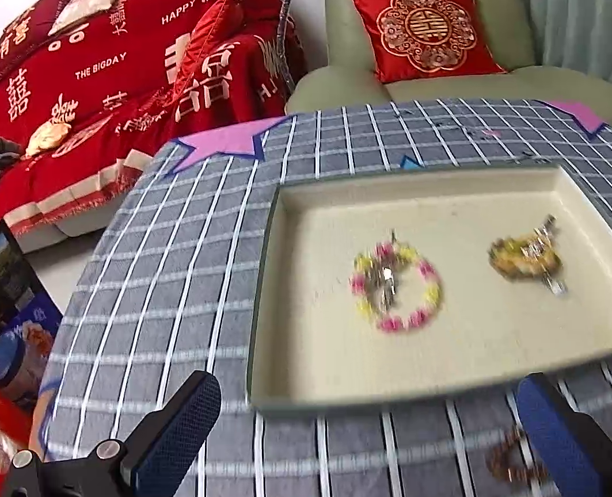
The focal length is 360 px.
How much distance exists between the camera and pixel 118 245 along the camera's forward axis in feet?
1.22

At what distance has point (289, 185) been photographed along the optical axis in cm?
33.0

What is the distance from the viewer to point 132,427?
211 mm

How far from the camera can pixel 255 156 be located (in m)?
0.46

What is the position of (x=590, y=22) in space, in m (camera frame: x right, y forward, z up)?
(0.888, 0.714, 0.799)

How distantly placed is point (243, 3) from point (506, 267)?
4.953 feet

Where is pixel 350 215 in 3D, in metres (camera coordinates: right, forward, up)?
(0.041, 0.325, 0.030)

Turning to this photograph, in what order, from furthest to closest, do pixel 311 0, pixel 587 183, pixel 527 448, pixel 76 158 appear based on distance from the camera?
pixel 311 0
pixel 76 158
pixel 587 183
pixel 527 448

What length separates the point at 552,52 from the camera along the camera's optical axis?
3.171ft

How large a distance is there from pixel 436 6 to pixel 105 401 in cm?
123.3

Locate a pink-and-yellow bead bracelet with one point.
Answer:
(396, 290)

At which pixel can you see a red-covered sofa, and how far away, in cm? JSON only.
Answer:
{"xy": [93, 69], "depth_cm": 131.1}

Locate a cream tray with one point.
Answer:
(479, 379)

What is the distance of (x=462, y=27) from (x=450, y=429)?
1.14m

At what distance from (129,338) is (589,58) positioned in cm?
142.0

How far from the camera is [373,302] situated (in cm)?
24.6

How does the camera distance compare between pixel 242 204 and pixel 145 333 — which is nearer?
pixel 145 333

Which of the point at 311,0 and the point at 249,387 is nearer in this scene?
the point at 249,387

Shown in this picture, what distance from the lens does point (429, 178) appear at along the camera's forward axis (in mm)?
312

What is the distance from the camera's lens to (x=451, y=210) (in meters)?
0.31

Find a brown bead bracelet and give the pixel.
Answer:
(508, 463)
